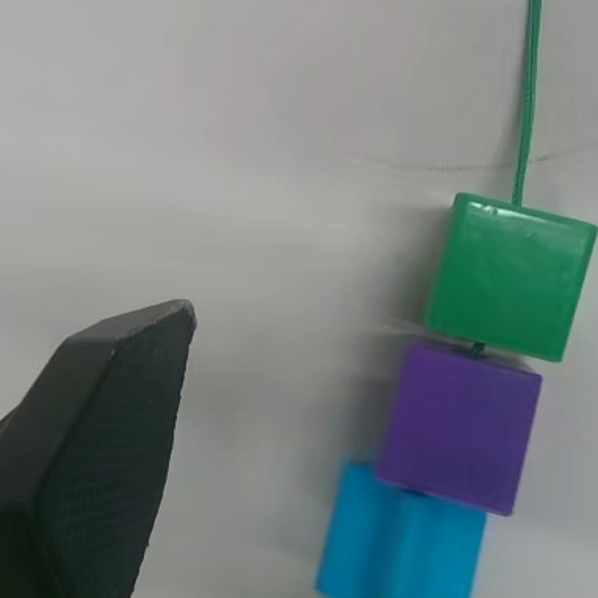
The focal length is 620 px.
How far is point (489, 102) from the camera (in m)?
0.163
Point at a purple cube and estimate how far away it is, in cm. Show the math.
Pixel: (461, 425)
Edges: (441, 496), (477, 358)
Apparent size = √((477 − 441)² + (496 − 358)²) = 143 px
Real size ≈ 2.9 cm
Distance from the camera = focal length × real size ÷ apparent size = 620 × 2.9 ÷ 143 = 12.6 cm
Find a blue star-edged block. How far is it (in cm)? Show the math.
Pixel: (403, 554)
Edges: (326, 541), (474, 575)
Apparent size = √((474 − 326)² + (575 − 541)²) = 152 px
Real size ≈ 3.3 cm
Distance from the camera = focal length × real size ÷ apparent size = 620 × 3.3 ÷ 152 = 13.5 cm
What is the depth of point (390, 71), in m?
0.168
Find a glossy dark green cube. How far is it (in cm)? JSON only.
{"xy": [509, 274], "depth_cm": 12.5}
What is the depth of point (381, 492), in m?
0.136
